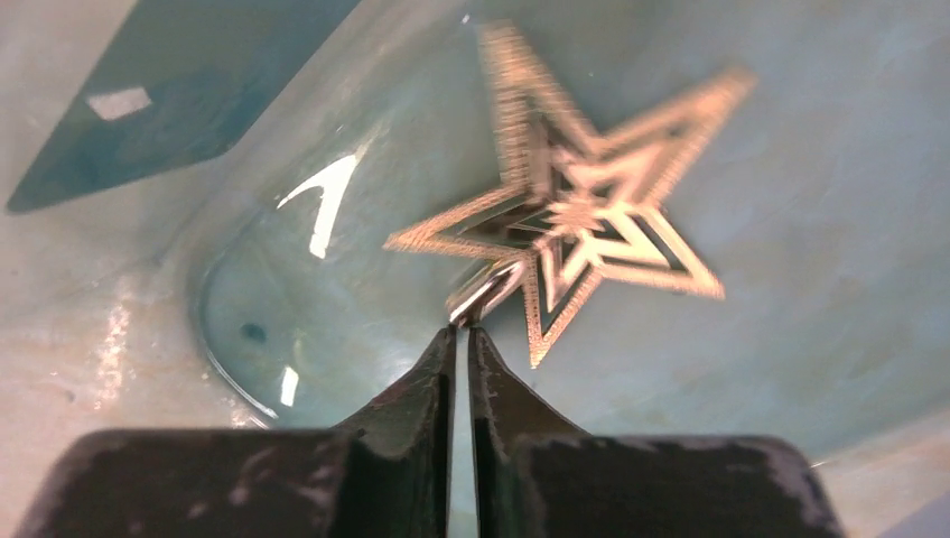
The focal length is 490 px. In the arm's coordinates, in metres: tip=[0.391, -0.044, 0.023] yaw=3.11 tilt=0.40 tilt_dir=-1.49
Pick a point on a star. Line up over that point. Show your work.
Star: at (571, 215)
Where the gripper would land: (463, 327)
Gap right in the picture: about 0.029 m
Gap up in the picture: about 0.041 m
Picture right, in the arm's axes = (cos(yaw), sin(yaw)) = (cos(3.11), sin(3.11)) = (-1.000, 0.032)
Picture up, in the arm's axes = (-sin(yaw), cos(yaw)) = (-0.032, -1.000)
Move = gap right * picture right + gap up * picture up = 0.029 * (-1.000, 0.032) + 0.041 * (-0.032, -1.000) = (-0.030, -0.040) m
Goal = tip + move = (0.391, -0.044) + (-0.030, -0.040) = (0.361, -0.084) m
Length of the move = sqrt((-0.030)^2 + (-0.040)^2) = 0.050 m
Lined up already (within 0.02 m)? 0.050 >= 0.02, so no
